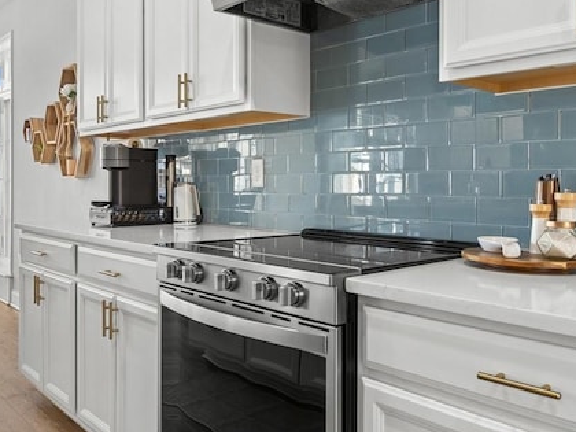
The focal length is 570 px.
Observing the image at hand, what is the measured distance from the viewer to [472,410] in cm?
114

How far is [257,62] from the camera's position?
2062 mm

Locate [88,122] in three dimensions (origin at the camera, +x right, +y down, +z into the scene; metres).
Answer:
(-1.06, -0.50, 2.99)

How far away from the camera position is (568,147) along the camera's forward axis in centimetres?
155

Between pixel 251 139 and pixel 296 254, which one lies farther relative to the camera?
pixel 251 139

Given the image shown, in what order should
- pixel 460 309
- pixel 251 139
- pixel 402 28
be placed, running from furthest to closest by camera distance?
1. pixel 251 139
2. pixel 402 28
3. pixel 460 309

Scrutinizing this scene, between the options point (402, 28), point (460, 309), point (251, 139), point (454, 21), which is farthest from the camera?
point (251, 139)

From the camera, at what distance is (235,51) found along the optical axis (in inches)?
81.1

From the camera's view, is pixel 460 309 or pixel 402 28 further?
pixel 402 28

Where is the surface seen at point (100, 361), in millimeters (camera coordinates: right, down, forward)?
(-755, 584, 2304)

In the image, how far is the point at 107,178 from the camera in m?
3.77

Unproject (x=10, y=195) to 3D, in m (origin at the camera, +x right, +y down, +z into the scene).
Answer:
(-2.70, -0.20, 5.46)

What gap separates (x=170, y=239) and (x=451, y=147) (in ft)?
3.47

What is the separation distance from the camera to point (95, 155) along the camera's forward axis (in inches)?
156

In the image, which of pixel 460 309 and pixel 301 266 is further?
pixel 301 266

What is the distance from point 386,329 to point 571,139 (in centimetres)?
76

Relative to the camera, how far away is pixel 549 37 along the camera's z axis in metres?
1.27

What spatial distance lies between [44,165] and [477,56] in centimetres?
405

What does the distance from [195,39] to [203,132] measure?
65 cm

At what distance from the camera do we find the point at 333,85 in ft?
7.10

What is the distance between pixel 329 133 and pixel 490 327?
123 centimetres

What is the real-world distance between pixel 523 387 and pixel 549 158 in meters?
0.78

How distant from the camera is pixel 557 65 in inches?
50.8
